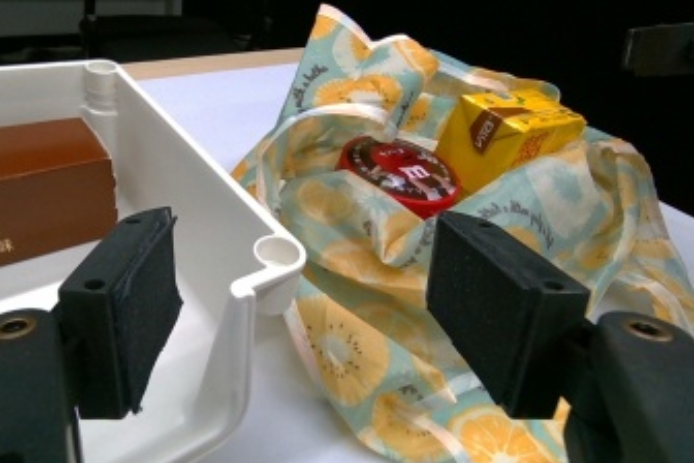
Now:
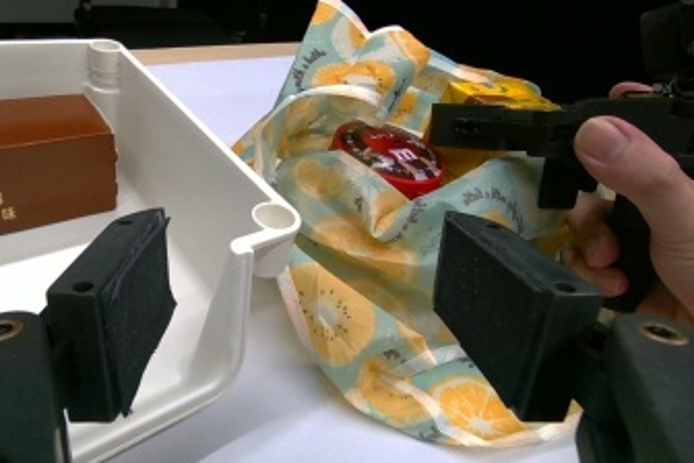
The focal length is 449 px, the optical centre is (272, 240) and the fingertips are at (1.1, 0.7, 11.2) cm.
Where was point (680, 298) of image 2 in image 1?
out of view
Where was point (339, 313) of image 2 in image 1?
[350, 348]
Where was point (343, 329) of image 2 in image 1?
[354, 366]
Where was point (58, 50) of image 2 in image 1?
[53, 73]
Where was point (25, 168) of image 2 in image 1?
[21, 199]
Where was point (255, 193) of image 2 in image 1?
[257, 224]
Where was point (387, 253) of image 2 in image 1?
[400, 278]
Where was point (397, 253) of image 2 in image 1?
[411, 277]
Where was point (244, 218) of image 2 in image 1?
[246, 253]
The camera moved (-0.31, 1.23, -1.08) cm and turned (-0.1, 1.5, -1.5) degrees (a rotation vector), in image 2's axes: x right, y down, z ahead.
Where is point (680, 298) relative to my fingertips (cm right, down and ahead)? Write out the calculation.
Same point in image 1: out of view, so can't triangulate
Estimated depth ≈ 19.2 cm
Right of the camera ≈ 17.7 cm
Down from the camera ≈ 2.5 cm
From the fingertips = (right, down, depth) - fingertips = (17.7, 2.5, 19.2) - (1.1, 0.7, 11.2) = (16.6, 1.8, 8.0) cm
If I closed now, would that point be between the fingertips? no
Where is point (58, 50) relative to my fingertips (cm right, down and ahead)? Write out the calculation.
Same point in image 1: (53, 73)
Lens distortion: small
With the camera's turn undone = (53, 73) rotated by (0.1, -1.5, 1.5) degrees = (43, 64)
Disparity in x = 43 - 58 = -15 px
Pixels from centre = 43 - 272 = -229 px
Depth = (focal length · move right - pixels from centre · move ahead) / disparity = (449 · (-0.31) - (-229) · (-1.08)) / (-15) = (-139.19 - 247.32) / (-15) = -386.51 / (-15) = 25.8 cm
Right of the camera ≈ -12.4 cm
Down from the camera ≈ -11.0 cm
From the fingertips = (right, down, depth) - fingertips = (-12.4, -11.0, 25.8) - (1.1, 0.7, 11.2) = (-13.5, -11.7, 14.6) cm
If I closed now, would that point be between the fingertips? no
